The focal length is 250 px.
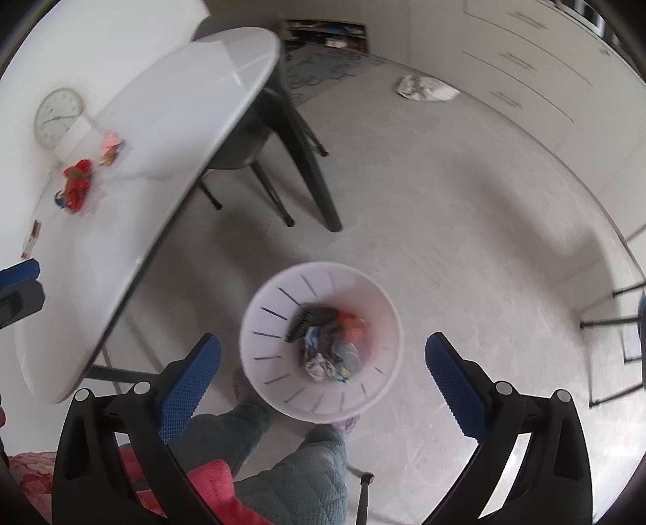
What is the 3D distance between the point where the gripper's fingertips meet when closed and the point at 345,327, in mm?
439

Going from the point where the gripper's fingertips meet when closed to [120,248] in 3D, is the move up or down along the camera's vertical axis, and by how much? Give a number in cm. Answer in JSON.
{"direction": "up", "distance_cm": 5.5}

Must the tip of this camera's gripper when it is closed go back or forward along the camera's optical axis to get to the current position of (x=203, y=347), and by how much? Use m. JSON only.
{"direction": "back", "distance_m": 0.040}

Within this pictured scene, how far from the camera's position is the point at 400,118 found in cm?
115.7

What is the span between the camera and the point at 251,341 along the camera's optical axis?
0.385m

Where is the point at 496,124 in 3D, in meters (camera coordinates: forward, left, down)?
(1.047, -1.047, -0.856)

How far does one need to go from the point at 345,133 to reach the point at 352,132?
0.041 meters

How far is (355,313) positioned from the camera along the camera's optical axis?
551mm

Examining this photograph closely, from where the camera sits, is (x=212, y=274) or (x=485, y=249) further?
(x=212, y=274)

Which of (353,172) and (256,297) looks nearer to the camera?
(256,297)

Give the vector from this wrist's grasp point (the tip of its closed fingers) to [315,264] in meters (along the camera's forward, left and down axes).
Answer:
(0.265, 0.012, -0.040)

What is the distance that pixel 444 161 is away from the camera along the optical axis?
1.014m

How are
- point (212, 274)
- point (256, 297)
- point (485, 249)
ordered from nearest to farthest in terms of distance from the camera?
1. point (256, 297)
2. point (485, 249)
3. point (212, 274)

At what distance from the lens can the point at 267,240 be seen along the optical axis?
103.4 cm

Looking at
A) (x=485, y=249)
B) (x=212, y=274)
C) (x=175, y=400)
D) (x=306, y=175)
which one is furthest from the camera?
(x=212, y=274)

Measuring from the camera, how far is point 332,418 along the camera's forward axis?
30.4 centimetres

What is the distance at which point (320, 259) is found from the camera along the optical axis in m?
0.961

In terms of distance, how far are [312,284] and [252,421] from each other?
553mm

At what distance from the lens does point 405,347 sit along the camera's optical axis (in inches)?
31.59

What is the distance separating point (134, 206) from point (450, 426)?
3.379 feet

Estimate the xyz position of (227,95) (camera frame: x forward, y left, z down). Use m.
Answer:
(0.260, 0.128, -0.229)

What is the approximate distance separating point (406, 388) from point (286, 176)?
1044mm

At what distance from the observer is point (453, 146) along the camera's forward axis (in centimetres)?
103.6

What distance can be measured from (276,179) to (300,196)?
175 mm

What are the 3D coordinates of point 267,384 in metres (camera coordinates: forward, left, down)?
(0.366, 0.089, 0.191)

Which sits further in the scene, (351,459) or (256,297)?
(351,459)

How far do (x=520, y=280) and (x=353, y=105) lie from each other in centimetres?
127.9
